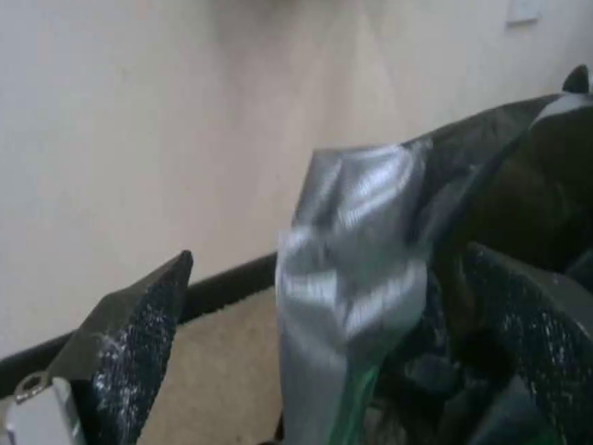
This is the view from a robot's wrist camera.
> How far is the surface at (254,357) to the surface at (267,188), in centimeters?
That's roughly 21.0 centimeters.
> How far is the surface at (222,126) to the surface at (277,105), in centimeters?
That's roughly 8.6 centimeters.
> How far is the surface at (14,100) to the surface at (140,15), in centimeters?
That's roughly 16.1 centimeters.
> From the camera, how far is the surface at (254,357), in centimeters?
It's roughly 53.9 centimeters from the lens.
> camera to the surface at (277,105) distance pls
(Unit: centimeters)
I'd estimate 51.8 centimeters.
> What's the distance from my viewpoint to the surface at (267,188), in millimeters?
Around 573 millimeters.
